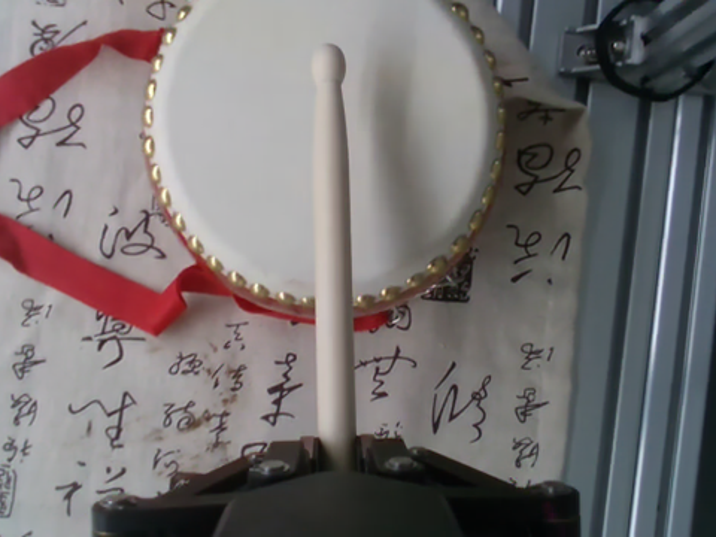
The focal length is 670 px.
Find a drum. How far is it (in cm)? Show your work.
Pixel: (230, 88)
Edge pixels: (146, 158), (500, 158)
Span in pixels = 500 - 146 = 354 px
Real span: about 16.0 cm
Depth = focal length * real span / span in pixels = 670 * 16.0 / 354 = 30.3 cm
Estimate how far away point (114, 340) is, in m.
0.410
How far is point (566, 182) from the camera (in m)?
0.411
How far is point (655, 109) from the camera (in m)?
0.418
